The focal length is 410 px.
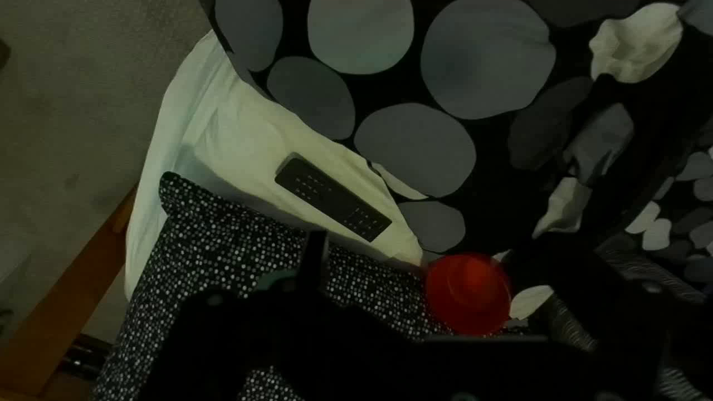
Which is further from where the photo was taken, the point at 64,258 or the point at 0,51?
the point at 64,258

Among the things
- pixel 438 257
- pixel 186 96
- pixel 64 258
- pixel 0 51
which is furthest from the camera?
pixel 64 258

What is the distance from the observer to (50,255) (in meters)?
1.555

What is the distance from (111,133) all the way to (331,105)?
1.135 meters

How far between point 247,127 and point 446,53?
0.224 meters

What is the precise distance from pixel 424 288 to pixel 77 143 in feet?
4.075

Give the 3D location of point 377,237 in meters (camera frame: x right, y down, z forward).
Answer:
(0.025, 0.048, 0.550)

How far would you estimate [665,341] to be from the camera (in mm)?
87

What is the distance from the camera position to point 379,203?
510 mm

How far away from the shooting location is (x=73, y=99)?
47.21 inches

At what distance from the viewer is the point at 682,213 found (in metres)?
0.602

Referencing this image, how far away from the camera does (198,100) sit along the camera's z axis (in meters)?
0.451

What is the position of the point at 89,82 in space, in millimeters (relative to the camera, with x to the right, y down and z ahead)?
(-770, -344, 1171)

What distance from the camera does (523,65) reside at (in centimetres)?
39.5

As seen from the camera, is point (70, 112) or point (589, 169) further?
point (70, 112)

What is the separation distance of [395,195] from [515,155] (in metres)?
0.145

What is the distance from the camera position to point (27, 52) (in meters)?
1.111

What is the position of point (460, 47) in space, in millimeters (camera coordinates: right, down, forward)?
(95, -144, 381)

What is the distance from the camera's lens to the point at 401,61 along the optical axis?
38.7 cm

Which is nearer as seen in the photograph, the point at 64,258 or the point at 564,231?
the point at 564,231

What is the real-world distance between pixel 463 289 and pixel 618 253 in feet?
0.815

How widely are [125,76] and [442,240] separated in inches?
42.35

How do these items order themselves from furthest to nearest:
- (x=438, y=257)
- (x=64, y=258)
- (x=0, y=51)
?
(x=64, y=258), (x=0, y=51), (x=438, y=257)
